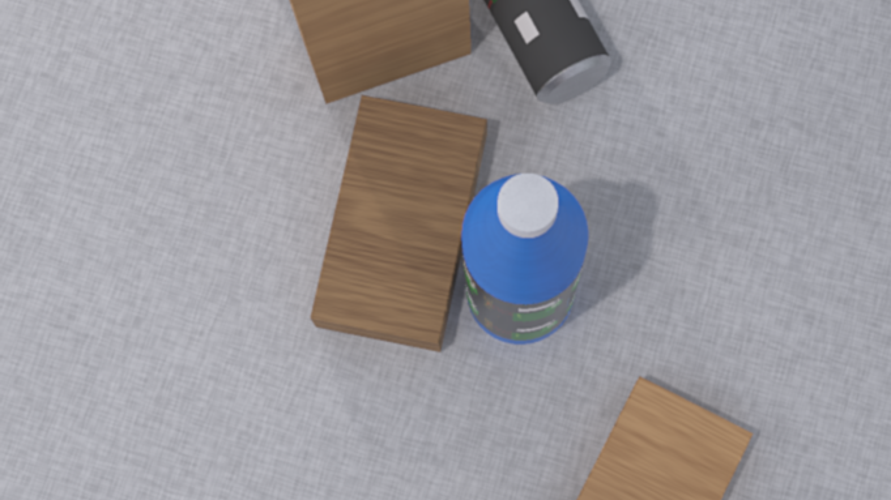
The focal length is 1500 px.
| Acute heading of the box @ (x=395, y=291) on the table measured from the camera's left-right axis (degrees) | 78° |
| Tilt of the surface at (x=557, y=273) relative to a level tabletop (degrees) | 64° |
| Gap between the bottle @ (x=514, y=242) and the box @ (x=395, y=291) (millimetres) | 7 mm |
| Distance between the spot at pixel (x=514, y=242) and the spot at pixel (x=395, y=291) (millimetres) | 173 mm |
